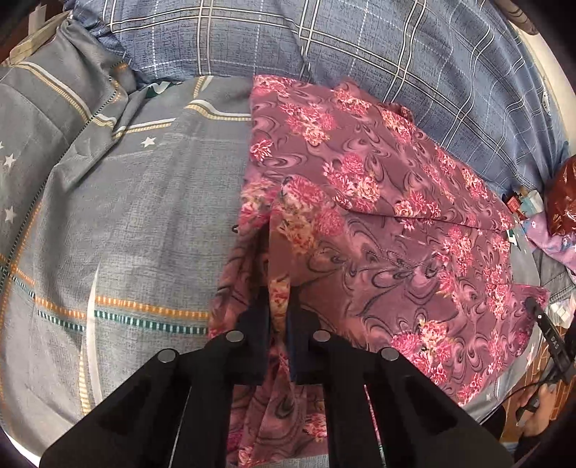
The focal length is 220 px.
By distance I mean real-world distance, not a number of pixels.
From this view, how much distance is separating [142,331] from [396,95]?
438mm

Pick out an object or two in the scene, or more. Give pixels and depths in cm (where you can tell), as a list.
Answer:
- pink floral garment (378, 224): 16.6 cm
- bed (126, 233): 12.7 cm
- blue plaid pillow (360, 46)

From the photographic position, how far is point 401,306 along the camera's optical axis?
0.449 ft

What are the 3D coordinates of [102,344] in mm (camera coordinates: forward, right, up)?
(88, -104, -63)

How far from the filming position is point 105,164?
0.164 meters

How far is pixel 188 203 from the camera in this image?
15.1 centimetres

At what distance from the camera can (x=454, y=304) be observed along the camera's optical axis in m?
0.144

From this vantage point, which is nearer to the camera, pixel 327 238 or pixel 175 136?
pixel 327 238

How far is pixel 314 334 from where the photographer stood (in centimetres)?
8.0

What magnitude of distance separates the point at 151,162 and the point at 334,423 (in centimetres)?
21.6

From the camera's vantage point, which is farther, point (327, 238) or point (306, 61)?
point (306, 61)

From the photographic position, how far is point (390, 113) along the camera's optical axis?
246 millimetres

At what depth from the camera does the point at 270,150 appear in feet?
0.575

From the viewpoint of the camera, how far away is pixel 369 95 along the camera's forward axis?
11.10 inches

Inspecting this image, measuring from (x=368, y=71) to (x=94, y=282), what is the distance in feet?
1.374

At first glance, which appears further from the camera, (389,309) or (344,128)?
(344,128)

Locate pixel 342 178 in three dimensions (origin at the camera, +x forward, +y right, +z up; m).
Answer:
(0.172, 0.052, 0.047)

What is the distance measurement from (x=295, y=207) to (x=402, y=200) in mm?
112
